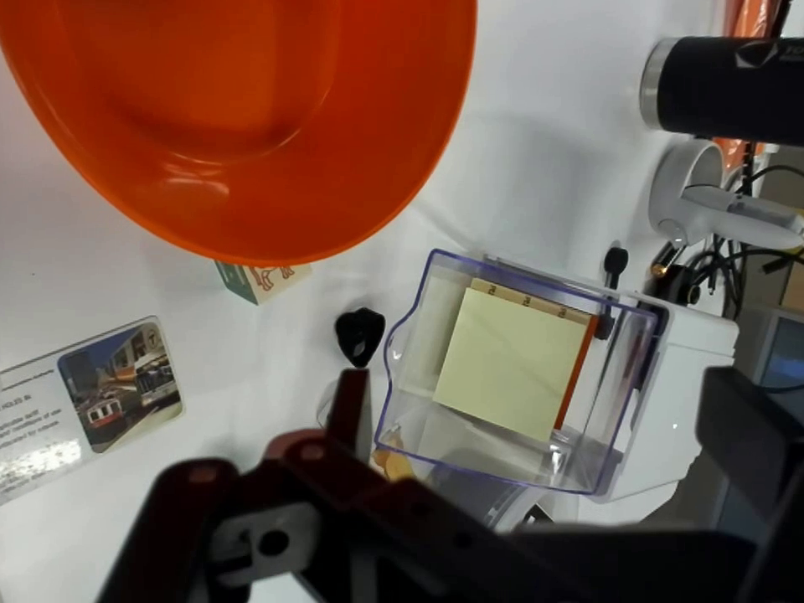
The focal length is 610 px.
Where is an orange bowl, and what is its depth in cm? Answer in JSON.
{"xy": [234, 126], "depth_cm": 26.6}
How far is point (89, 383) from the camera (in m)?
0.262
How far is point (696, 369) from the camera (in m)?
0.361
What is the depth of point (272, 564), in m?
0.114
